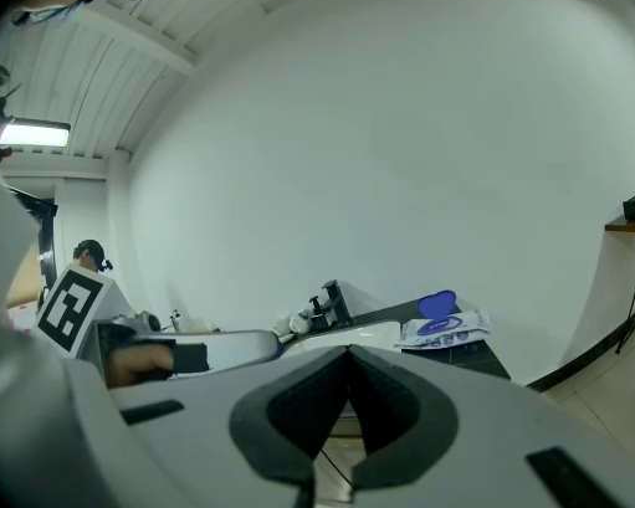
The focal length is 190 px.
> Say which is nearer to the lens: pixel (315, 262) or the pack located at (446, 331).
the pack located at (446, 331)
> camera to pixel (377, 277) distance pls
A rough figure will do.
66cm
> hey which is further back, pixel (266, 296) or pixel (312, 367)
pixel (266, 296)
> Distance, the pack located at (446, 331) to pixel (312, 367)? A rough figure will do.
35cm
> Which sits closer to the camera, pixel (455, 148) or pixel (249, 268), in this frame?
pixel (455, 148)
> Can you tell how far pixel (226, 293) is from the camera? A rough figure will do.
98cm
